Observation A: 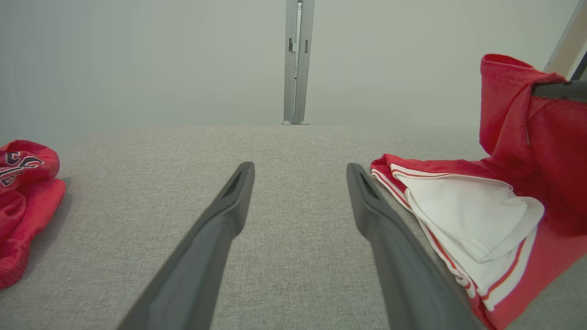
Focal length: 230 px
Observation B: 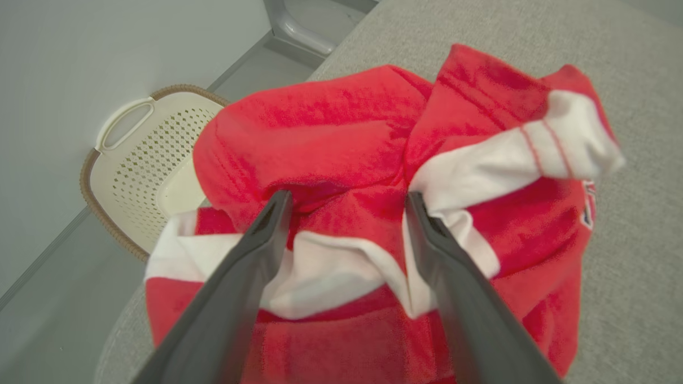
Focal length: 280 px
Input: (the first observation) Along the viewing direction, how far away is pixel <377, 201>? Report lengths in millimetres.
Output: 84 millimetres
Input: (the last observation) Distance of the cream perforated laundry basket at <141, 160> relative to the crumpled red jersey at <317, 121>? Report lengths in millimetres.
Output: 513 millimetres
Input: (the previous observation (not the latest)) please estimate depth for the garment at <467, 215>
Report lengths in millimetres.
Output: 242 millimetres
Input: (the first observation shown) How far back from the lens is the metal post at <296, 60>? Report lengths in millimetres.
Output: 696 millimetres
